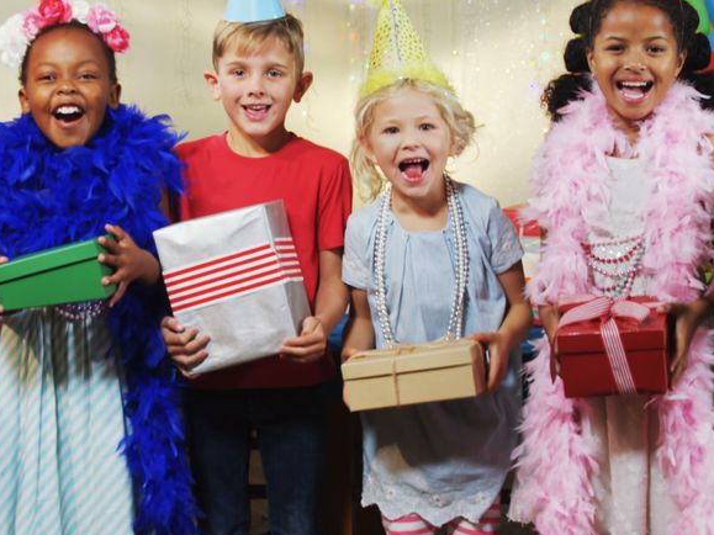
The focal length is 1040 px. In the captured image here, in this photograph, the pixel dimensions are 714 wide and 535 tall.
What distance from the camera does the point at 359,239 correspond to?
6.09ft

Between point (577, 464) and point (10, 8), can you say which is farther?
point (10, 8)

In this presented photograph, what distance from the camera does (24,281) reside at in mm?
1709

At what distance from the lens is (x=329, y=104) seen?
4987 mm

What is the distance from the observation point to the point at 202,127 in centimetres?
480

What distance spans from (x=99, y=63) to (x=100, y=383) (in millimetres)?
574

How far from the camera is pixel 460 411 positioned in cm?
182

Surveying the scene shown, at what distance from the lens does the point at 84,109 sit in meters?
1.84

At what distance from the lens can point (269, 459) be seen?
1894 mm

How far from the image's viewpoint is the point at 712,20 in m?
4.24

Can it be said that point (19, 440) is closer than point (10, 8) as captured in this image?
Yes

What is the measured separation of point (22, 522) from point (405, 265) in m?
0.80

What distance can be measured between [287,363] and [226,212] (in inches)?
11.8

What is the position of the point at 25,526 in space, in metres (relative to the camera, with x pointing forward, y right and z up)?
(1.79, -0.58, -0.45)

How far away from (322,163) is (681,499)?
0.86m

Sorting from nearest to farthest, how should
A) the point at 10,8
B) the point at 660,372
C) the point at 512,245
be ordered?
1. the point at 660,372
2. the point at 512,245
3. the point at 10,8

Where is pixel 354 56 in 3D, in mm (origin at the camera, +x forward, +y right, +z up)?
(4977, -13, 1010)

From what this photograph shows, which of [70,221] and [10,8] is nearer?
[70,221]

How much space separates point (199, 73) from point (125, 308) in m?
3.06

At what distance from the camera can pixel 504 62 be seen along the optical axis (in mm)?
4912

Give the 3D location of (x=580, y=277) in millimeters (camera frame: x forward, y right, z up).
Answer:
(1732, 370, -18)

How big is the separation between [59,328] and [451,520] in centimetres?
77

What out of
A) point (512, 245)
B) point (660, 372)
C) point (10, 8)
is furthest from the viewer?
point (10, 8)
